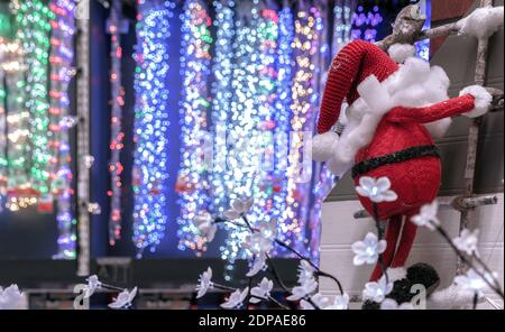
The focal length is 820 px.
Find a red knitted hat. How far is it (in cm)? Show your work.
Position in the image: (351, 77)
Endpoints: (318, 132), (376, 46)
Apparent span = √((376 - 318)² + (132 - 46)²) = 104 px
Physical span ≈ 22.8 cm
Depth = focal length × physical span / apparent span = 820 × 22.8 / 104 = 179.8 cm
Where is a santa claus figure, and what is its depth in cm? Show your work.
Position in the image: (389, 132)
Endpoints: (380, 49), (403, 265)
Apparent span = √((403 - 380)² + (265 - 49)²) = 217 px
Physical span ≈ 45.4 cm
Depth = focal length × physical span / apparent span = 820 × 45.4 / 217 = 171.6 cm
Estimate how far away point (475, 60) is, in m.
1.788
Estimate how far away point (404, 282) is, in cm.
177.5
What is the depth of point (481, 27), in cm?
171.4
